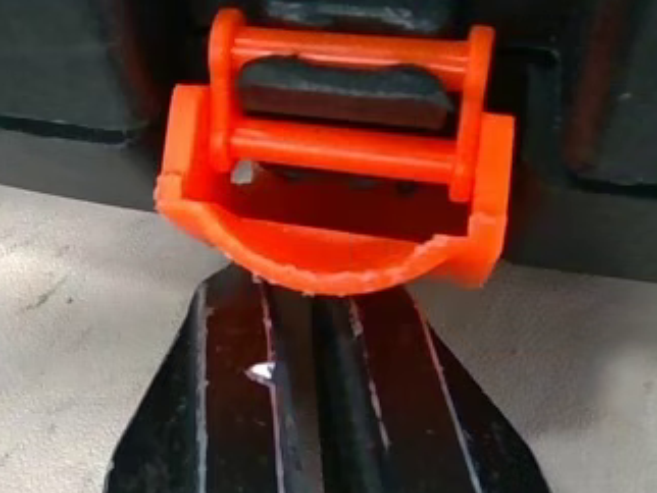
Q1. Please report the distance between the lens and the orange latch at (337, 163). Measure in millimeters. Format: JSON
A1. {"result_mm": 65}

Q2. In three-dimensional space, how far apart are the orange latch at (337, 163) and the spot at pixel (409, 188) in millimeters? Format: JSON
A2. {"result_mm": 7}

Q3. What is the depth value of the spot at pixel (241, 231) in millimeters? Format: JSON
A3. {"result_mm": 67}

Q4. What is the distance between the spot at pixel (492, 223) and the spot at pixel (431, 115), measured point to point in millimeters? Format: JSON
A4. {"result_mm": 10}

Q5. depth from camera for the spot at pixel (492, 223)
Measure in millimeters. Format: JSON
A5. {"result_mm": 63}

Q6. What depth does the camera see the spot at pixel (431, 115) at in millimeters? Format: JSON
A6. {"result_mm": 64}

